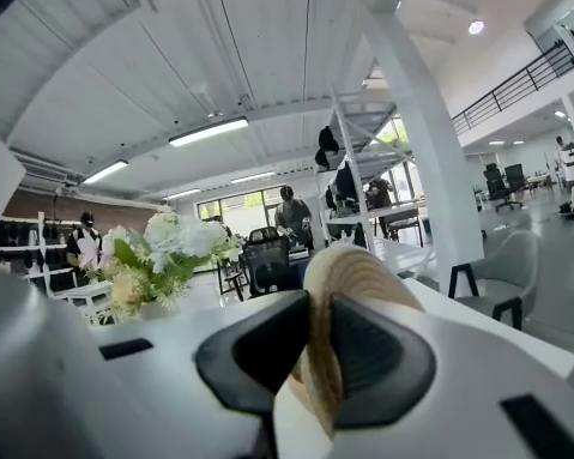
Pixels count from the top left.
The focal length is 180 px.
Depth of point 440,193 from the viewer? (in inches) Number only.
31.5

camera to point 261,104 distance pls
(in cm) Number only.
234.5

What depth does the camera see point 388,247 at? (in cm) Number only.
172.0

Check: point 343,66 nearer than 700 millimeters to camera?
No

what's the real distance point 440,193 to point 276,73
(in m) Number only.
2.221

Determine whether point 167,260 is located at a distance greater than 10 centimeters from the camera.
Yes

